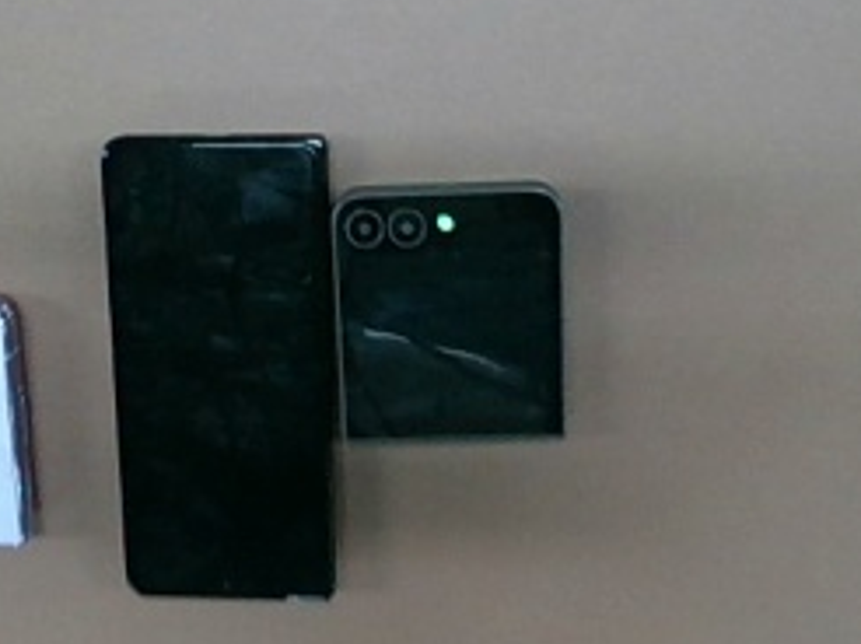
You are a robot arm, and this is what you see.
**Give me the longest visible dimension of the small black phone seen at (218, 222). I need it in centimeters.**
Around 15.6 cm long.

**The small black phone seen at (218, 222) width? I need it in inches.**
2.9 in

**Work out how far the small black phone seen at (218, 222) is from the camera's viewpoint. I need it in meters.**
That's 0.429 m.

